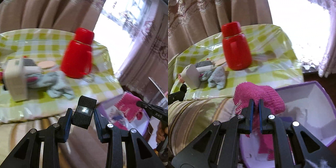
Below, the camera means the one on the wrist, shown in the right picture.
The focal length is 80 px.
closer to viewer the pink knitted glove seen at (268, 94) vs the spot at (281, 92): the pink knitted glove seen at (268, 94)
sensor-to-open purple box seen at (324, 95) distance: 20.5 cm
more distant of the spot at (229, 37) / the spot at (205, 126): the spot at (229, 37)
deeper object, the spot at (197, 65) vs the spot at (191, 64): the spot at (197, 65)
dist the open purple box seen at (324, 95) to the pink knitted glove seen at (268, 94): 25.5 cm
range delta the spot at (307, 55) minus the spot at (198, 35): 29.5 cm
